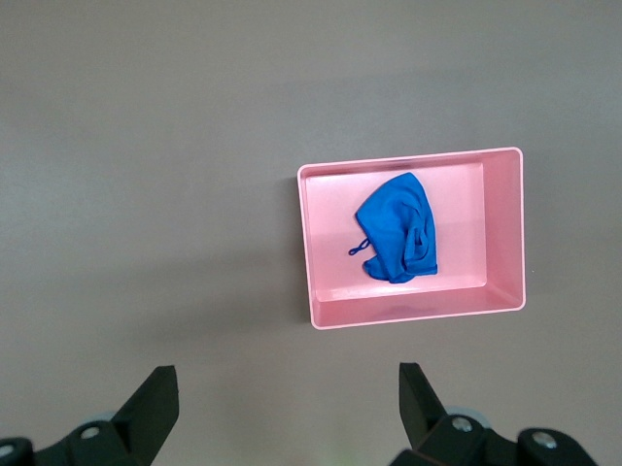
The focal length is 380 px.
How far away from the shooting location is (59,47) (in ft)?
1.949

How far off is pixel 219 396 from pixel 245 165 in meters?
0.412

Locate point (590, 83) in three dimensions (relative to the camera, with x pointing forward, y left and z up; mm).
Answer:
(616, -458, 249)

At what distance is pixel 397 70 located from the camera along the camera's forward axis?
60.8cm

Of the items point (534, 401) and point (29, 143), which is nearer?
point (29, 143)

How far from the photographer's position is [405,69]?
23.94 inches

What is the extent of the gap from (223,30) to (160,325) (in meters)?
0.503

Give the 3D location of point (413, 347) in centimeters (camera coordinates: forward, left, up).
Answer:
(66.7, -17.8, -20.0)

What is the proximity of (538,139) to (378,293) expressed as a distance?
375 millimetres

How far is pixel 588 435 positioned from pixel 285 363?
580mm

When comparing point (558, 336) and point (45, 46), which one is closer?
point (45, 46)

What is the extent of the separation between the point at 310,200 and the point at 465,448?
1.812ft

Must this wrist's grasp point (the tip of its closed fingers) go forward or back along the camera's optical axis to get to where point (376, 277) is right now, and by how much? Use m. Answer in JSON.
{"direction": "forward", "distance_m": 0.478}

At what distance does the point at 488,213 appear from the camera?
63.3 centimetres

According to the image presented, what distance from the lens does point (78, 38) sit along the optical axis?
0.593 meters

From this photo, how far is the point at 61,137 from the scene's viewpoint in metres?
0.611

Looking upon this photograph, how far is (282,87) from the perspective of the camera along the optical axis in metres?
0.608

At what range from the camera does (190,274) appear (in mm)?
642

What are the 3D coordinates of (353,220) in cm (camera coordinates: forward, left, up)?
(64.0, -6.8, 2.3)

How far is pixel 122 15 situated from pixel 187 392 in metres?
0.641

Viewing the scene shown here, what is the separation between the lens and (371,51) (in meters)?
0.604

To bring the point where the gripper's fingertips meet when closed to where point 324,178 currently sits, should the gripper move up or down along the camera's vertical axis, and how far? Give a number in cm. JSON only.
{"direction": "up", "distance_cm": 15.4}

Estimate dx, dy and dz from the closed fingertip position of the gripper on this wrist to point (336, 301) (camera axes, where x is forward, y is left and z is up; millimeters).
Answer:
(487, -51, -56)

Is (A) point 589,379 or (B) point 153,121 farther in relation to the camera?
(A) point 589,379

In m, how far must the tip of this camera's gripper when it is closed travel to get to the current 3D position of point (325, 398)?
0.564
